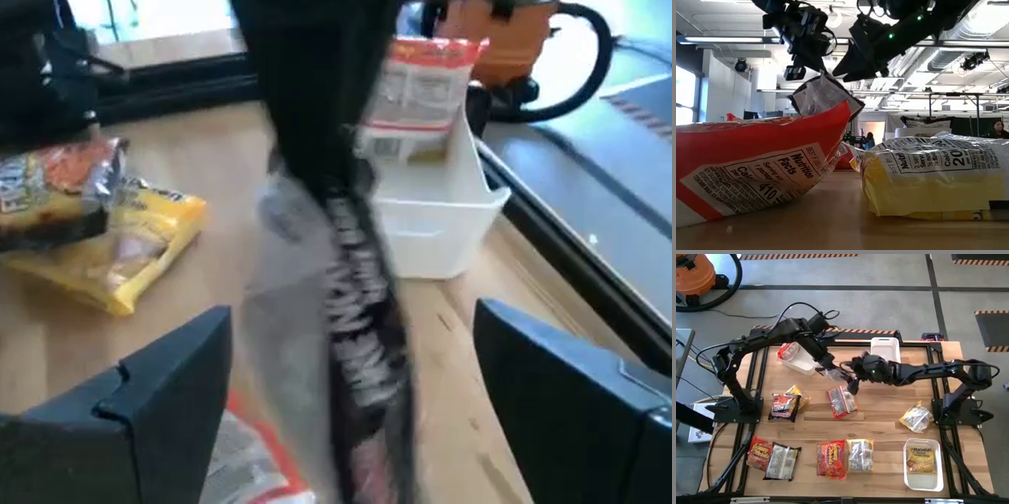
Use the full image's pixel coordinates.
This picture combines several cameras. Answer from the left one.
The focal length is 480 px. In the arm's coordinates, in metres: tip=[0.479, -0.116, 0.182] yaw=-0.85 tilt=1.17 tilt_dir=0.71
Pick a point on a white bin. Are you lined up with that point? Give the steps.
White bin: at (430, 205)
Going straight down, the gripper lands at: (353, 346)
Offset right in the picture ≈ 0.068 m
Offset up in the picture ≈ 0.167 m
Picture right, in the arm's axes = (cos(yaw), sin(yaw)) = (cos(-0.85), sin(-0.85)) = (0.660, -0.751)
Picture up, in the arm's axes = (-sin(yaw), cos(yaw)) = (0.751, 0.660)
Move = offset right · picture right + offset up · picture up = 0.068 · (0.660, -0.751) + 0.167 · (0.751, 0.660) = (0.170, 0.059) m
Goal = tip + move = (0.479, -0.116) + (0.170, 0.059) = (0.649, -0.057) m
Distance to move = √(0.170² + 0.059²) = 0.180 m
Lined up (within 0.02 m)? 0.180 ≥ 0.02, so no
